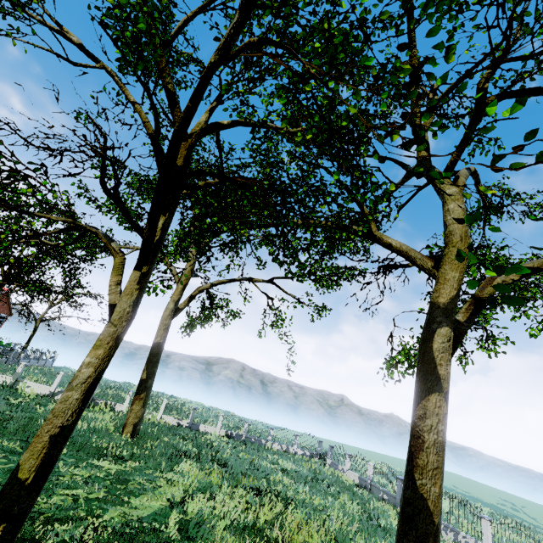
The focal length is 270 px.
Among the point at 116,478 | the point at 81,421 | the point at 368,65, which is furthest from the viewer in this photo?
the point at 81,421

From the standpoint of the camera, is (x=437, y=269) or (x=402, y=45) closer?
(x=402, y=45)

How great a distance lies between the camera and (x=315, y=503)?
17.1 meters

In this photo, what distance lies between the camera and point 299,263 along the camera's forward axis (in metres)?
10.8

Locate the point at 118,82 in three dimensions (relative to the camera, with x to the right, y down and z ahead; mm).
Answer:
(-5909, -7284, 10477)

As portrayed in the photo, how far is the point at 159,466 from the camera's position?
1568 cm

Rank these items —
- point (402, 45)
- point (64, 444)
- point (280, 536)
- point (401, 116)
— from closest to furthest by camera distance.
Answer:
1. point (402, 45)
2. point (401, 116)
3. point (64, 444)
4. point (280, 536)

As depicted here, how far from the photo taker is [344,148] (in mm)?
5180

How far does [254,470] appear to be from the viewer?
1958 centimetres

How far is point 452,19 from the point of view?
8.46 m

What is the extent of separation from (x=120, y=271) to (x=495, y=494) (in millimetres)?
80068

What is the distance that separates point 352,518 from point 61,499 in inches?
552

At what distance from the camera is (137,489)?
39.5 ft

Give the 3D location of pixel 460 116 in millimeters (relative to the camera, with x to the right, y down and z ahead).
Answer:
(2409, -1976, 3465)

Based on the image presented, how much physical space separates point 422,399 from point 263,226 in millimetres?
10971

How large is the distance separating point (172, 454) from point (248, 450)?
30.4ft

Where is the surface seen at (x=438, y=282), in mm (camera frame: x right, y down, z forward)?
(4692, 322, 7641)

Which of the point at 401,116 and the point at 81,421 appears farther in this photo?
the point at 81,421

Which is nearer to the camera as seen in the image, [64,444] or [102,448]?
[64,444]

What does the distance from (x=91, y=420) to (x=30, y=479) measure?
17.2 metres

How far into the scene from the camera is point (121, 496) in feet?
36.7

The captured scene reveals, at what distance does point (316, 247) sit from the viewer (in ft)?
36.8

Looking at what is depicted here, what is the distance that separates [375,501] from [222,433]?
608 inches
